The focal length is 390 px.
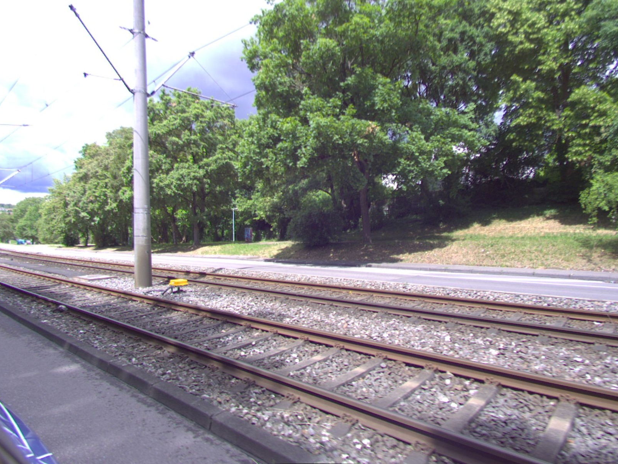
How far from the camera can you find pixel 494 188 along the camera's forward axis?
1016 inches

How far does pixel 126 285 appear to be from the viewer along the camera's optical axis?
1229cm

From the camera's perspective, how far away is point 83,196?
42.9m

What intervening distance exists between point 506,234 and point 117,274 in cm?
1922

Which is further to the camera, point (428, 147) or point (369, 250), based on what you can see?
point (369, 250)

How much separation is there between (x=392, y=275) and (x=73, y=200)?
4015cm

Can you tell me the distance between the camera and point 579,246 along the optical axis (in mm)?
14221

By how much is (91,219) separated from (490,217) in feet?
129

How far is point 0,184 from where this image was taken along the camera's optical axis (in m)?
32.9

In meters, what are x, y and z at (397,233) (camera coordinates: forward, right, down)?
(27.18, 6.28, 0.10)

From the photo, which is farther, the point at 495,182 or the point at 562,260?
the point at 495,182

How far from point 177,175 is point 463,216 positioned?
21.0 m

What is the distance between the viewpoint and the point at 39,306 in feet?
29.3

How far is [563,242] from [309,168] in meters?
10.5

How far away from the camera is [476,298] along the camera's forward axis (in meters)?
7.99

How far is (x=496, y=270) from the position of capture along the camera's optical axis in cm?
1366

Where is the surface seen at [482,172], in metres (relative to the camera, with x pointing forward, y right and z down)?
(25.43, 11.60, -3.86)

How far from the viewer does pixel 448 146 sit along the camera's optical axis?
16005 mm

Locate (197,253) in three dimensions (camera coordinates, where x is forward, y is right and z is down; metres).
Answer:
(29.93, -8.55, 1.62)

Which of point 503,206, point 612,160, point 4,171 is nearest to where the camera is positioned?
point 612,160

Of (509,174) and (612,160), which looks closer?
(612,160)

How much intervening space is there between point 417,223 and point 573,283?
1742cm

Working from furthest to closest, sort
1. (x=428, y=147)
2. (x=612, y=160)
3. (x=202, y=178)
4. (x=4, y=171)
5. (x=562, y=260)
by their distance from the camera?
(x=4, y=171) > (x=202, y=178) > (x=612, y=160) > (x=428, y=147) > (x=562, y=260)
